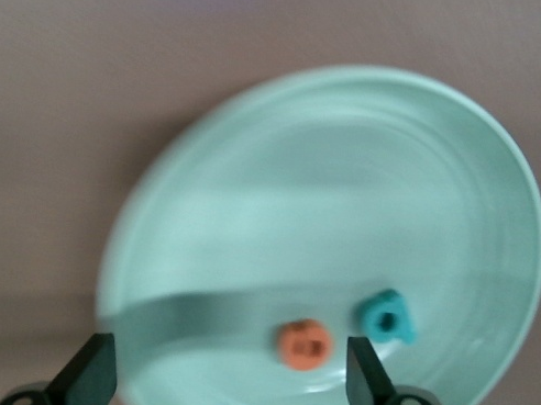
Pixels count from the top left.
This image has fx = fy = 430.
> Tell me how far into the scene pixel (268,51) sits, measured from the camera. (Unit: m) Use a full sentence.
From where the picture was taken, pixel (268,51) is about 0.172 meters away.
> Camera distance of pixel (416,180)? (Unit: m) Use a full sentence.
From the lens, pixel (416,180) is about 0.198 meters away.
> Give an estimate of the distance between pixel (416,180) and pixel (234,249). (Unit: m) Use a full sentence.
The real-world distance between pixel (416,180) and pixel (234,249) is approximately 0.089 meters.
> Need depth of pixel (476,260) from the camera. (Unit: m) Use a full sentence.
In camera coordinates, pixel (476,260) has a depth of 0.213 meters.
> quick q: pixel (317,373) under 0.1 meters from the cam?
no
> How far is pixel (77,227) from me, looking through this camera? (Unit: m) Use a full sentence.
The distance from the camera to pixel (77,227) is 0.177 meters.
